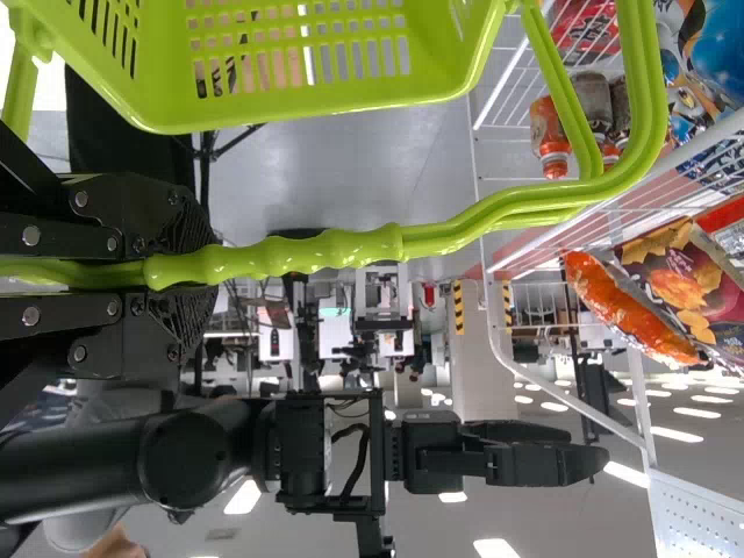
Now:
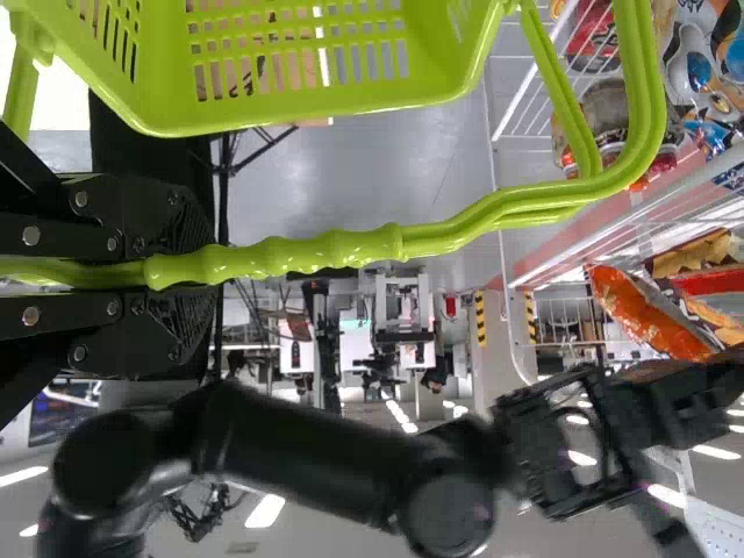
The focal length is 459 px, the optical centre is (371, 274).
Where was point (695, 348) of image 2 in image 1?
[658, 329]
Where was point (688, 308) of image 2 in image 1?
[653, 292]
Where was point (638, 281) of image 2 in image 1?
[609, 267]
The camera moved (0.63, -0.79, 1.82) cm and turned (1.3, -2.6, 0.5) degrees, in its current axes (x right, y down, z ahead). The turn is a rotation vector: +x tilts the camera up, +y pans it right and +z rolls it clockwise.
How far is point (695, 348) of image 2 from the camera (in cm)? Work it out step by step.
Same point in image 1: (658, 329)
Lens distortion: small
Without the rotation = (658, 329) rotated by (-1.3, 2.6, -0.5) degrees = (689, 339)
Parallax in y = 339 - 348 = -9 px, too small to triangulate
Estimated depth ≈ 57.5 cm
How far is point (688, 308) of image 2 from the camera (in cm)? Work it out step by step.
Same point in image 1: (653, 292)
Lens distortion: small
Without the rotation = (653, 292) rotated by (-1.3, 2.6, -0.5) degrees = (683, 301)
Parallax in y = 301 - 308 = -7 px, too small to triangulate
Estimated depth ≈ 55.7 cm
